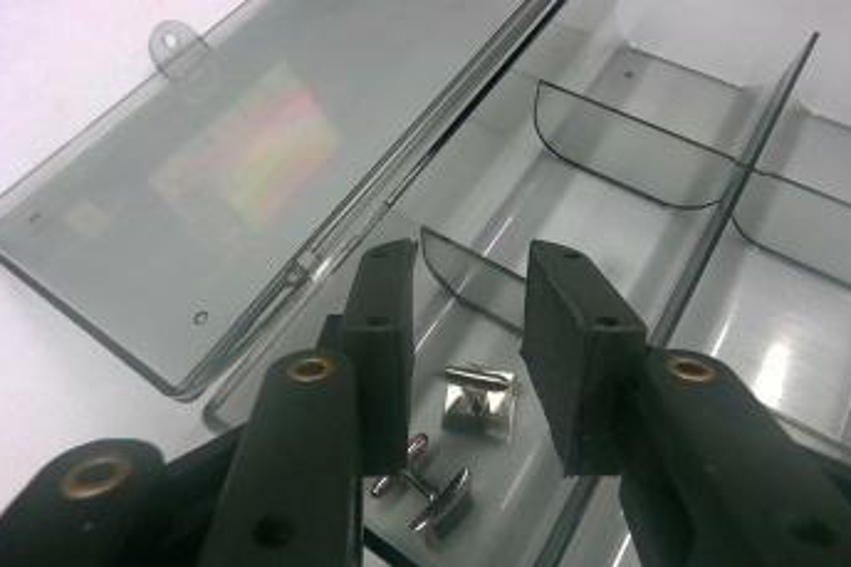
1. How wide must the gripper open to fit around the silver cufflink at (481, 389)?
1.6 centimeters
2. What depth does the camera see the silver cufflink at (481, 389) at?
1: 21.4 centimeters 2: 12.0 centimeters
2: 12.0 centimeters
